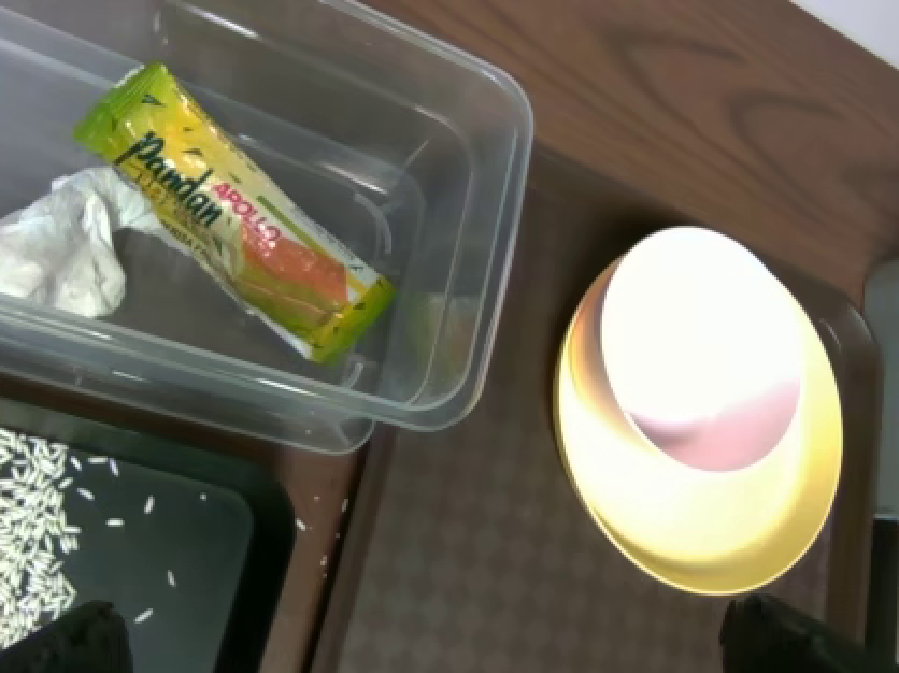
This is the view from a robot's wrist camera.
In the camera image, which one lacks the other on its right side: the green-and-yellow wrapper or the white tissue? the green-and-yellow wrapper
If the black tray at (218, 536) were pushed directly away from the centre of the photo, which way would it move in the image, left or right? left
If every pixel's x were replaced by width minus x, which side would the green-and-yellow wrapper land on, right or left? right
